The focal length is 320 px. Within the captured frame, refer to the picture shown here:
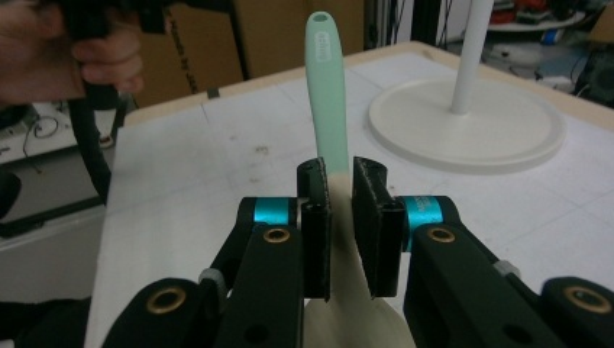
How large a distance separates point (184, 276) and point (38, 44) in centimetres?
19.9

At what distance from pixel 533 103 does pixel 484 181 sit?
0.513 feet

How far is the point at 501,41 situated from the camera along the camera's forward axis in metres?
2.407

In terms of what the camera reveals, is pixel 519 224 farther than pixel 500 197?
No

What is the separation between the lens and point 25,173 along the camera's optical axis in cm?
153.5

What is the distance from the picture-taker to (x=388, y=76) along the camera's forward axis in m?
0.498

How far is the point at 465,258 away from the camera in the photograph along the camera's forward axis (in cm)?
5.8

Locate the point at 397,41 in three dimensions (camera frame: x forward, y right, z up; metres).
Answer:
(1.312, 0.376, 0.551)

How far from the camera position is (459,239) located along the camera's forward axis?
0.064 metres

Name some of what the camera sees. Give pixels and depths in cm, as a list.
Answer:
- mint green brush (327,94): 11.8 cm

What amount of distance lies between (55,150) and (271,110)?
5.431 ft

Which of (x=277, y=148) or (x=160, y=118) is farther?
(x=160, y=118)

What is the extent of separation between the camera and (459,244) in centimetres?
6.3

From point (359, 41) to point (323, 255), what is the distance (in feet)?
6.690

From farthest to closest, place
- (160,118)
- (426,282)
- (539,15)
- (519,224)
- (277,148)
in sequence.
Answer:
(539,15), (160,118), (277,148), (519,224), (426,282)

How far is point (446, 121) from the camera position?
1.162 ft

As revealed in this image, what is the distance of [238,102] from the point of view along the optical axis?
47.7 cm

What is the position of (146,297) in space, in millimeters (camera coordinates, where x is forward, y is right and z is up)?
(52, -27, -21)
